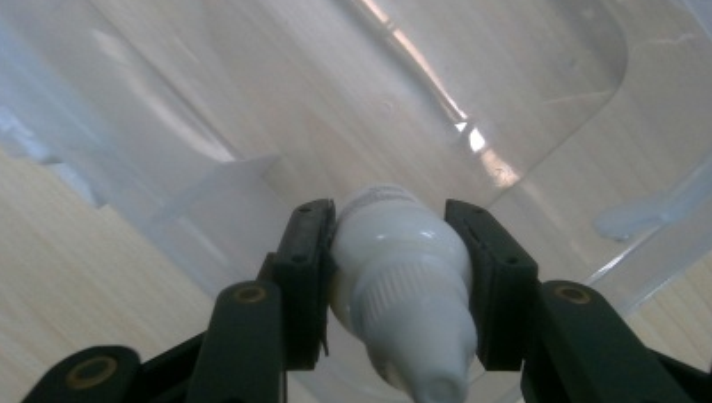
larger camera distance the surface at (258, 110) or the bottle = the surface at (258, 110)
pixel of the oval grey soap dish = not visible
